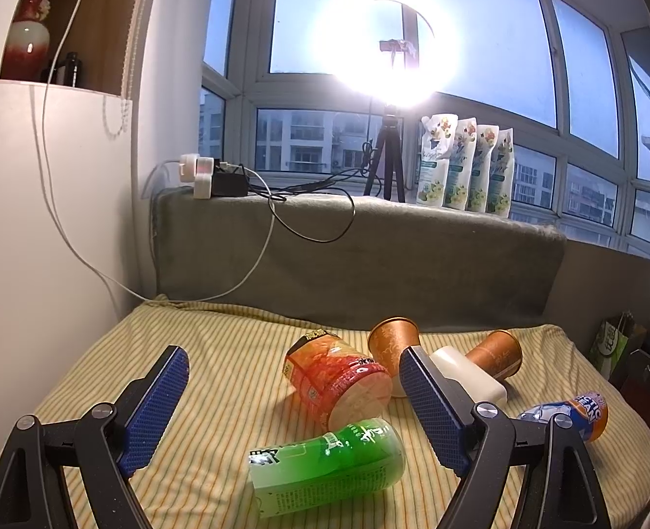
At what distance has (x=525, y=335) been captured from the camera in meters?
0.446

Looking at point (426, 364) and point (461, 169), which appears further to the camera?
point (461, 169)

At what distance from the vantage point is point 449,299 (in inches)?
20.35

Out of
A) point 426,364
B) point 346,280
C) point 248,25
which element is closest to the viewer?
point 426,364

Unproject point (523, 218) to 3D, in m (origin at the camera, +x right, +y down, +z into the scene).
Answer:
(0.980, -0.223, 1.226)

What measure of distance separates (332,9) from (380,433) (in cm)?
145.5

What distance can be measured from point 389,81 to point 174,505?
0.691 m

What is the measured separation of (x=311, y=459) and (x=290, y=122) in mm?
1227

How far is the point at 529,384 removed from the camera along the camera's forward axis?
13.22 inches

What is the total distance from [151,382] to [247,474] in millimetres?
198

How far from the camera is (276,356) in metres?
0.389

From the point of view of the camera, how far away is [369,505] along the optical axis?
190 mm

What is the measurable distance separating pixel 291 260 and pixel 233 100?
35.47 inches

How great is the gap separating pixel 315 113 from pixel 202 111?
1.521ft

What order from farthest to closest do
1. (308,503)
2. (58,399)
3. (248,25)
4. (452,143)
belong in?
(248,25) → (452,143) → (58,399) → (308,503)

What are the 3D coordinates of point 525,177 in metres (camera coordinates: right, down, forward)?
(1.001, -0.424, 1.201)

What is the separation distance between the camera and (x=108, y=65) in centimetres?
34.7

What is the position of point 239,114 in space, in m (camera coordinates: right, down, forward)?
(-0.334, -0.611, 1.074)

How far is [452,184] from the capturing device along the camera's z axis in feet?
2.113

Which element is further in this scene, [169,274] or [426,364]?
[169,274]

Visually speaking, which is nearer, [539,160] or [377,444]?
[377,444]

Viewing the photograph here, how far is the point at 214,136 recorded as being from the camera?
1038mm

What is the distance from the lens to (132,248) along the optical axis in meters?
0.492
